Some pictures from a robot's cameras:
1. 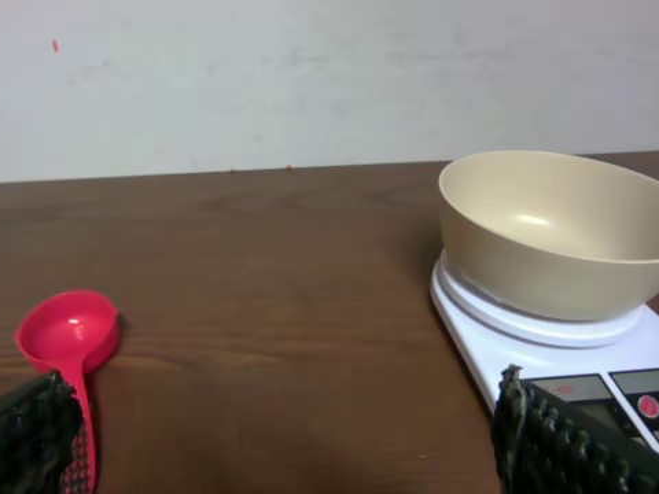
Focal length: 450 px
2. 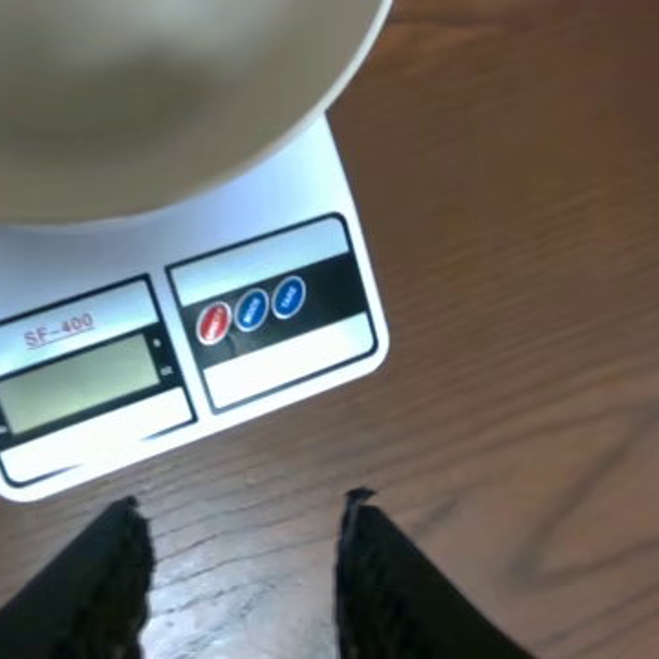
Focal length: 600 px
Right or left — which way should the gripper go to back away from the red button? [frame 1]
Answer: left
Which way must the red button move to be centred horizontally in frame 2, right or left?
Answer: right
